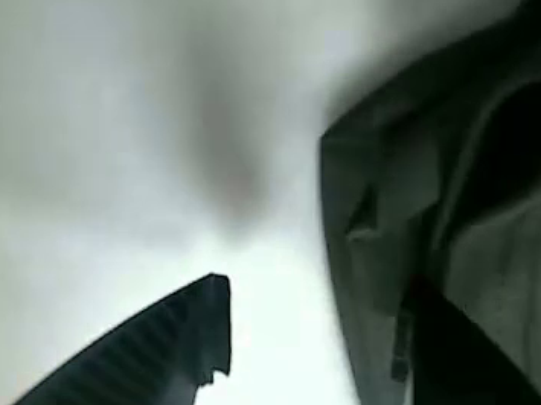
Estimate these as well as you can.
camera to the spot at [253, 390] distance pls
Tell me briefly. 0.146 m.
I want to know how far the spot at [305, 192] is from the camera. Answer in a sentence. It's 0.123 m away.
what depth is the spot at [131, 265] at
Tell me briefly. Somewhere near 0.134 m.
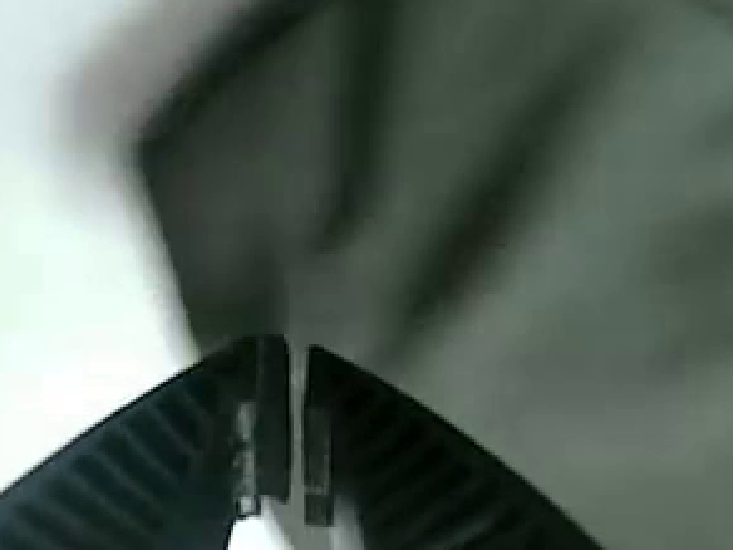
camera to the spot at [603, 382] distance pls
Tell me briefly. 0.152 m.
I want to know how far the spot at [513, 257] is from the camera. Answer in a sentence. It's 0.144 m away.
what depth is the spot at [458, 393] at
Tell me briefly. Somewhere near 0.151 m.
